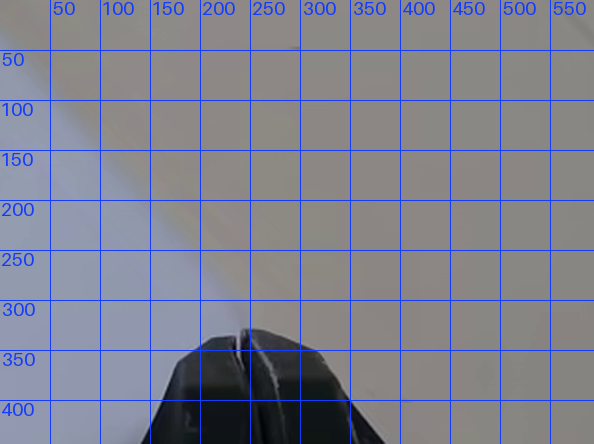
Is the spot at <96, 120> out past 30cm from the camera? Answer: no
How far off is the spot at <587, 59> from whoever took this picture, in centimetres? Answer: 28.8cm
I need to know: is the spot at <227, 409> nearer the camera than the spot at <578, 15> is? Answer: yes
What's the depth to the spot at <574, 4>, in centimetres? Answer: 30.3cm
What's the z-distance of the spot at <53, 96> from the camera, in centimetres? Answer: 22.6cm
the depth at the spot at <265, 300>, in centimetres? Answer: 20.2cm
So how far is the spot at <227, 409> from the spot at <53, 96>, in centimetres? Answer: 18.0cm
